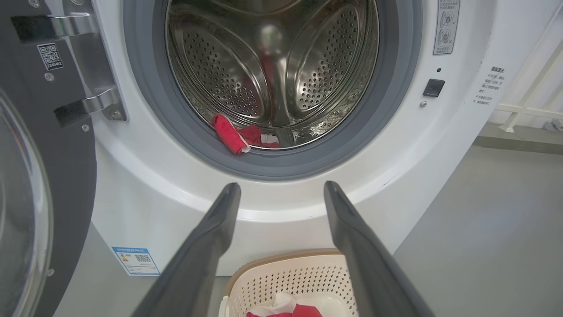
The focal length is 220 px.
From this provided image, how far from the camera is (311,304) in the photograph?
18.30 inches

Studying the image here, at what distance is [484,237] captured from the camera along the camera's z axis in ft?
2.65

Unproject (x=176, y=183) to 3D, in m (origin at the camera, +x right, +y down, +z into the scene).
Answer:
(-0.165, 0.025, 0.331)

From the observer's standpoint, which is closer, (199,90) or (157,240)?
(157,240)

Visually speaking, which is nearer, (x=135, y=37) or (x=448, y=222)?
(x=135, y=37)

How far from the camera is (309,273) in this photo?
1.459ft

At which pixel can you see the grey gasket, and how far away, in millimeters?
(239, 164), 332 millimeters

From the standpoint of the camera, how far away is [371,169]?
35.5 cm

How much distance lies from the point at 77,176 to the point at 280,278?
0.37 metres

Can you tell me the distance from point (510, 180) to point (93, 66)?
1.83 m

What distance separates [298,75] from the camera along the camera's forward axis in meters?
0.59

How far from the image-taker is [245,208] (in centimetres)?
37.1

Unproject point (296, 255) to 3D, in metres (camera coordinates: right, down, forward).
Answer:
(0.027, 0.170, 0.415)

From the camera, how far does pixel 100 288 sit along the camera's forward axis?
1.383 ft

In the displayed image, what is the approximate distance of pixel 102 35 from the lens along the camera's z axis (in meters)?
0.21

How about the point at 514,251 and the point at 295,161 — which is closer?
the point at 295,161

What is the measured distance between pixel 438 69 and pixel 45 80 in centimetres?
41.5

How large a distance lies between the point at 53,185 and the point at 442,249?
37.10 inches
